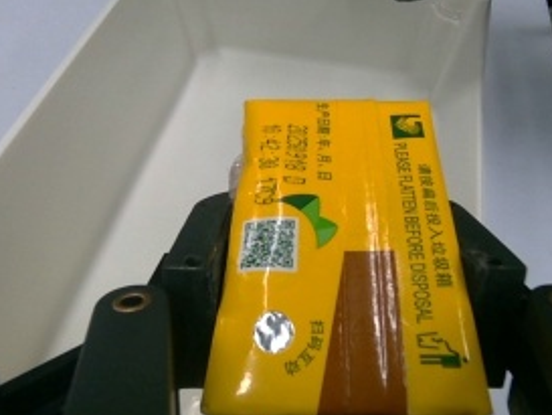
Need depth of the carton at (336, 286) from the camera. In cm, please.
Roughly 7.9 cm.
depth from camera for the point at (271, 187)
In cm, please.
I'd say 9.1 cm.
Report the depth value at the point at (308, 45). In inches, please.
About 11.8 in from the camera.
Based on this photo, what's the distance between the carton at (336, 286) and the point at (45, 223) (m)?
roughly 0.171 m
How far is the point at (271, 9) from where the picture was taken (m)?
Estimated at 0.283 m.
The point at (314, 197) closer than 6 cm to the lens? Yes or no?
No
